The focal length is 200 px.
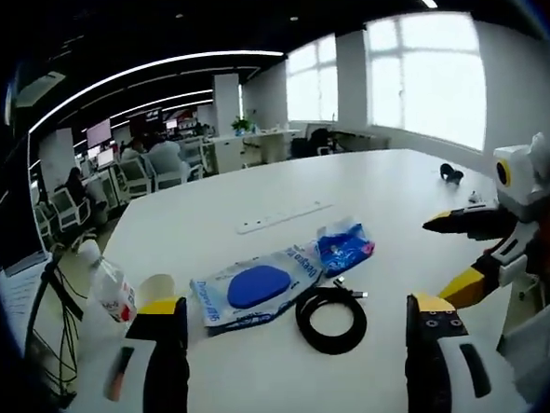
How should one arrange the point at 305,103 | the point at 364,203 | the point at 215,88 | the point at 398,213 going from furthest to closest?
the point at 215,88 > the point at 305,103 > the point at 364,203 > the point at 398,213

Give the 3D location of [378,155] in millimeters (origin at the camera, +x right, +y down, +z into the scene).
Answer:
(743, -382, 1261)

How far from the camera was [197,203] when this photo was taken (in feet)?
2.233

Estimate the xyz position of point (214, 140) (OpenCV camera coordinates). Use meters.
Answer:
(-1.013, -1.097, 3.043)

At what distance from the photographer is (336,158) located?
117.2 cm

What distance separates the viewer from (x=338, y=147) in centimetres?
282.1

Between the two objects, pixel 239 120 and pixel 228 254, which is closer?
pixel 228 254

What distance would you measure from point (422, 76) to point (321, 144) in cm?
174.6

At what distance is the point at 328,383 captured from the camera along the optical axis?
15.8 cm

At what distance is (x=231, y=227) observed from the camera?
51.6cm

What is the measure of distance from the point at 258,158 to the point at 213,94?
248.0cm

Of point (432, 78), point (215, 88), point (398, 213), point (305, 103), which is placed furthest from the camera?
point (215, 88)

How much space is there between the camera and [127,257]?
409 mm

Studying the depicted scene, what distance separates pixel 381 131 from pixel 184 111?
550.9 centimetres

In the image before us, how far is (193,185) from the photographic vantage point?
88.8 centimetres

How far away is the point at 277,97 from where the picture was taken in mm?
4582

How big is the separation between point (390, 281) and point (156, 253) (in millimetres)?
528

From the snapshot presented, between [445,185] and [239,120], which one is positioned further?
[239,120]

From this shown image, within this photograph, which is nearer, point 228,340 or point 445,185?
point 228,340

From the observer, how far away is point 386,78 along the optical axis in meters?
2.014

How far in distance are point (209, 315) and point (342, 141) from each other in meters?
2.884

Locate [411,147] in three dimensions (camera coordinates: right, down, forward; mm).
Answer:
(1751, -792, 2028)

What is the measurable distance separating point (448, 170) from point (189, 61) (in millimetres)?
5191
